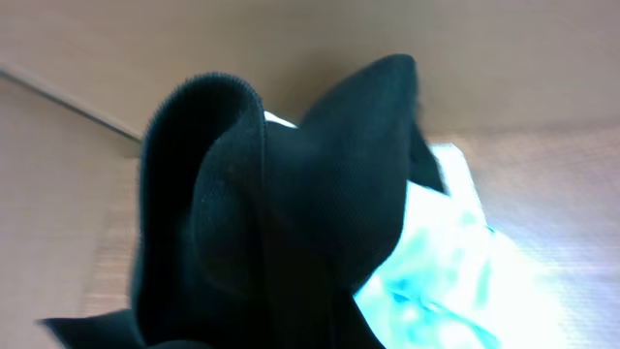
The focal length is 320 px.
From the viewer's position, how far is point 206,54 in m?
0.251

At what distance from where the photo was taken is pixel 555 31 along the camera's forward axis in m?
0.216

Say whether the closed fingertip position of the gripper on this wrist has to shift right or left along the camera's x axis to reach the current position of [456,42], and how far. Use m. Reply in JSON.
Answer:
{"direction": "right", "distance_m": 0.107}

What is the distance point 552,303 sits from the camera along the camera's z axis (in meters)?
0.304

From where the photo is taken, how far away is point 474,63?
9.81 inches

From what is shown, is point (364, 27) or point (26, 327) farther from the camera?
point (26, 327)

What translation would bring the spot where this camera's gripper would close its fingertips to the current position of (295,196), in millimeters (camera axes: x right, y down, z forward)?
(-4, -27, 5)

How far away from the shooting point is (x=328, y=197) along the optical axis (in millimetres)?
107

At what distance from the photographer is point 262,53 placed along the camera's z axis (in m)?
0.247

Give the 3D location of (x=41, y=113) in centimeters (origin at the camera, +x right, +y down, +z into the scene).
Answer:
(-30.9, -7.1, 35.7)

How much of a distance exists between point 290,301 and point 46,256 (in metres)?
0.414

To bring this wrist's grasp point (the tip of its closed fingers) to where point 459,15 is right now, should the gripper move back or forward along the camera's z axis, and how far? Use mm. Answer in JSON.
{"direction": "forward", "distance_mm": 110}

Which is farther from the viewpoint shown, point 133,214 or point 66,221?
point 133,214

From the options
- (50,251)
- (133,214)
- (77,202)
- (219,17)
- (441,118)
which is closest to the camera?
(219,17)

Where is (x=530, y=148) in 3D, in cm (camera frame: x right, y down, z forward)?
(25.6, -3.1, 36.4)

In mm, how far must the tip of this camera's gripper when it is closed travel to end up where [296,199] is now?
27

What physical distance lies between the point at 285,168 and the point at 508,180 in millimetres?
346

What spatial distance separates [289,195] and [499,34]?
213mm

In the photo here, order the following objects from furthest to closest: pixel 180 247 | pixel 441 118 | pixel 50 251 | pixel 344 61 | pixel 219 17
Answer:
pixel 50 251 → pixel 441 118 → pixel 344 61 → pixel 219 17 → pixel 180 247

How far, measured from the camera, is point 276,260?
0.286 ft

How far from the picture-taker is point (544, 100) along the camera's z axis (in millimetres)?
299

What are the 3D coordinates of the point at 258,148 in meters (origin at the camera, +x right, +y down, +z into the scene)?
(-0.016, -0.008, 0.097)

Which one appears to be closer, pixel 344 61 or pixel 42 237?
pixel 344 61

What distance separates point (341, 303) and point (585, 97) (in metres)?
0.349

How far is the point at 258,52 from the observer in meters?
0.246

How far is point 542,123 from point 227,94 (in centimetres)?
37.5

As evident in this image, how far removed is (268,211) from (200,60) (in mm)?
212
